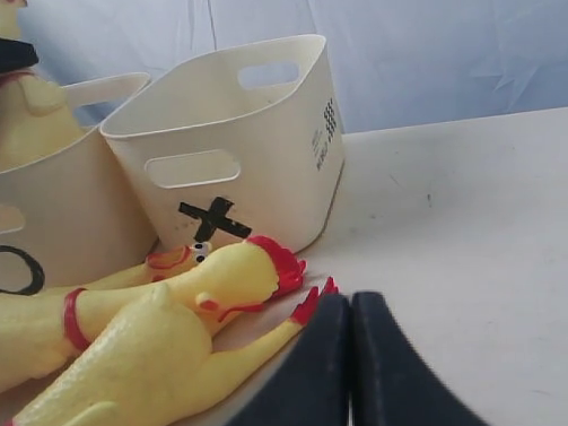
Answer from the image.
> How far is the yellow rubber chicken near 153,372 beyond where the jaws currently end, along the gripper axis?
about 180 millimetres
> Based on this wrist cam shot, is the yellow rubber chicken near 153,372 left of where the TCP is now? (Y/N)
Y
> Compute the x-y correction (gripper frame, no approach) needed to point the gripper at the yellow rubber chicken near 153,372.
left: 118 millimetres, then down: 155 millimetres
